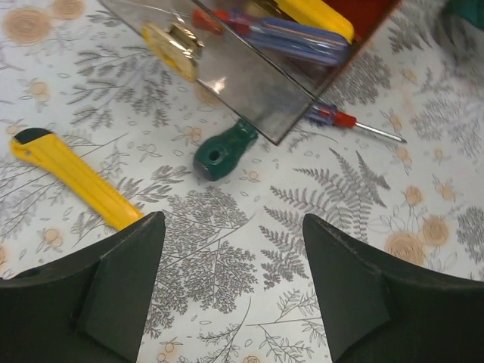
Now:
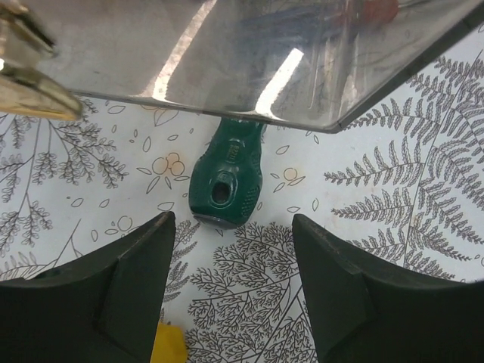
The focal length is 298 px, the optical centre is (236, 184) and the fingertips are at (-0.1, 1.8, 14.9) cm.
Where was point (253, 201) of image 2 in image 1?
[227, 172]
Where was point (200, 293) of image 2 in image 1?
[168, 208]
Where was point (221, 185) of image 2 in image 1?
[216, 152]
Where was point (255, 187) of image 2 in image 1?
[232, 166]
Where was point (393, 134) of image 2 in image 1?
[318, 187]
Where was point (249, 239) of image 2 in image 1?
[212, 195]
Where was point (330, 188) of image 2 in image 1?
[269, 195]
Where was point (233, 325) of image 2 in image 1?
[176, 235]
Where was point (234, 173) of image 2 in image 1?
[226, 151]
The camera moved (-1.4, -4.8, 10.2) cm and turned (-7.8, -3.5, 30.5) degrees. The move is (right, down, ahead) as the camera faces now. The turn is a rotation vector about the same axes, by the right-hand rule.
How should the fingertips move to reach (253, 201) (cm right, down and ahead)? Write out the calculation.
In image 1: (227, 172)
Lens distortion: small
Corrected for the turn = (227, 172) rotated by (7.8, 3.5, -30.5) degrees = (229, 134)
Parallax in y = 134 − 201 = -67 px
Pixels from centre = 134 − 184 = -50 px
Depth = (focal length × move down − pixels from centre × move ahead) / parallax = (298 × (-4.8) − (-50) × 10.2) / (-67) = (-1430.4 − (-510)) / (-67) = -920.4 / (-67) = 13.7 cm
Right of the camera = (x − centre x) × depth / focal length = (253 − 236) × 13.7 / 298 = 0.8 cm
Down from the camera = (y − centre y) × depth / focal length = (201 − 184) × 13.7 / 298 = 0.8 cm
Offset = (right, down, depth) − fingertips = (0.8, 0.8, 13.7) − (-0.1, 1.8, 14.9) = (0.9, -1.0, -1.2) cm
Would closing now pinch that exact spot? maybe
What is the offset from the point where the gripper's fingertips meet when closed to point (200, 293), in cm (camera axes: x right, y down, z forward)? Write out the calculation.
In image 1: (168, 208)
Lens distortion: small
Corrected for the turn = (168, 208) rotated by (7.8, 3.5, -30.5) degrees = (197, 195)
Parallax in y = 195 − 293 = -98 px
Pixels from centre = 195 − 184 = 11 px
Depth = (focal length × move down − pixels from centre × move ahead) / parallax = (298 × (-4.8) − 11 × 10.2) / (-98) = (-1430.4 − 112.2) / (-98) = -1542.6 / (-98) = 15.7 cm
Right of the camera = (x − centre x) × depth / focal length = (200 − 236) × 15.7 / 298 = -1.9 cm
Down from the camera = (y − centre y) × depth / focal length = (293 − 184) × 15.7 / 298 = 5.7 cm
Offset = (right, down, depth) − fingertips = (-1.9, 5.7, 15.7) − (-0.1, 1.8, 14.9) = (-1.8, 3.9, 0.8) cm
Would closing now pinch that exact spot? no
